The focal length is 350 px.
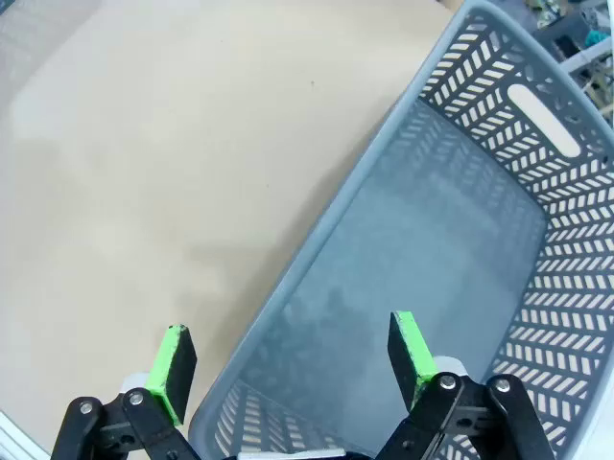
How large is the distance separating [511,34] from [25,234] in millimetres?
386

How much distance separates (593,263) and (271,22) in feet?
1.147

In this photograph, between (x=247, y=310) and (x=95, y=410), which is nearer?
(x=95, y=410)

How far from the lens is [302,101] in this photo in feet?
0.874

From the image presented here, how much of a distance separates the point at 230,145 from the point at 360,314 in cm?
15.9

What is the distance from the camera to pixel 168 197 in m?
0.239

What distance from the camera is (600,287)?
0.200 meters

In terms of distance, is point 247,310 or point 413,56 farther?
point 413,56

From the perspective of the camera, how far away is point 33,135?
22.0cm

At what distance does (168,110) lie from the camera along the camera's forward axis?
24.5 centimetres

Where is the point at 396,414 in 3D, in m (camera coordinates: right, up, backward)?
(0.073, -0.141, -0.247)

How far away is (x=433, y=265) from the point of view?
0.877 feet

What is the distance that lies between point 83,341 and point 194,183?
147 mm

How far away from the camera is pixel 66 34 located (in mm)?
233

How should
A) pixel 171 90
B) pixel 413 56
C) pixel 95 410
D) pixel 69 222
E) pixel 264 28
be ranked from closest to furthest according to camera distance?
pixel 95 410 < pixel 69 222 < pixel 171 90 < pixel 264 28 < pixel 413 56

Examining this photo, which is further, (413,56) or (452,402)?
(413,56)

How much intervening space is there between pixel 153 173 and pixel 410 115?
0.706ft

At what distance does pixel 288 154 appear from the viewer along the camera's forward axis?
25.9 centimetres

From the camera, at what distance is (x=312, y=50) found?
274 millimetres

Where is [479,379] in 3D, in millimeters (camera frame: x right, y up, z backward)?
(155, -127, -266)

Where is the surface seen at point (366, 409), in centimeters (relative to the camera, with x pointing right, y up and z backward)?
(4.7, -13.3, -24.4)

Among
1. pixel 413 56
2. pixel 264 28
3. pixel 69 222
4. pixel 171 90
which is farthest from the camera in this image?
pixel 413 56

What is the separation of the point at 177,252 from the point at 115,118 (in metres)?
0.122
